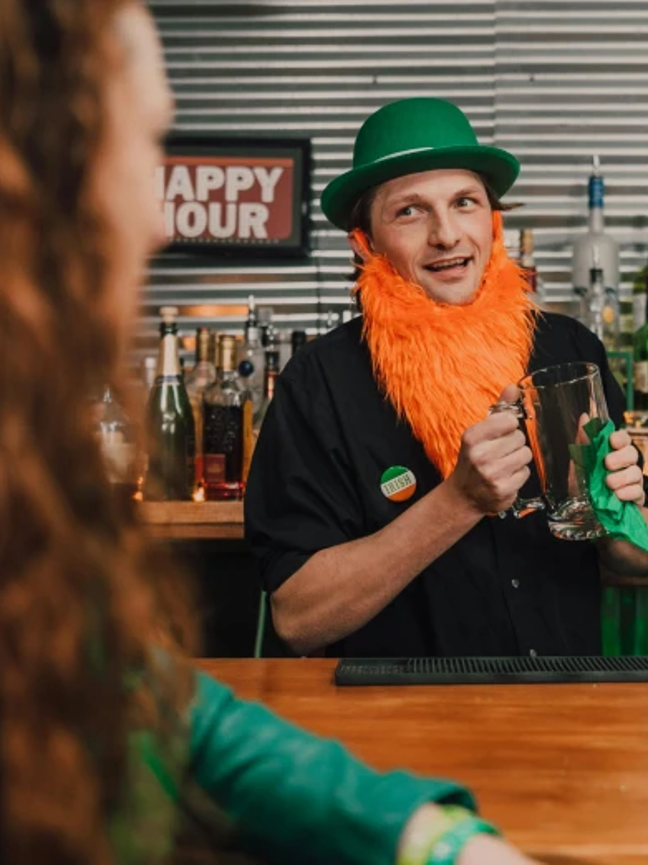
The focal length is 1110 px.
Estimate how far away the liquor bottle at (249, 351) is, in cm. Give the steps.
Opposite edges: (251, 295), (256, 408)
Physical span ≈ 30.1 cm
Span in the image = √((256 - 251)² + (408 - 295)²) = 113 px
Distance from the camera = focal length · physical span / span in the image = 1110 · 30.1 / 113 = 295.7 cm
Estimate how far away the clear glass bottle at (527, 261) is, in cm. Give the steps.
Opposite edges: (523, 227), (532, 292)
Physical span ≈ 16.6 cm
Span in the image = √((532 - 523)² + (292 - 227)²) = 66 px
Distance from the camera = focal length · physical span / span in the image = 1110 · 16.6 / 66 = 279.2 cm
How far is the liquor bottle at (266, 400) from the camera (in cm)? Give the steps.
Opposite edges: (272, 350), (256, 440)
Physical span ≈ 23.5 cm
Span in the image = √((272 - 256)² + (440 - 350)²) = 91 px
Distance from the camera = focal length · physical span / span in the image = 1110 · 23.5 / 91 = 286.6 cm
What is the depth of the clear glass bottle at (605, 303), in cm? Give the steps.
Opposite edges: (600, 267), (606, 351)
Physical span ≈ 22.1 cm
Span in the image = √((606 - 600)² + (351 - 267)²) = 84 px
Distance from the camera = focal length · physical span / span in the image = 1110 · 22.1 / 84 = 292.0 cm
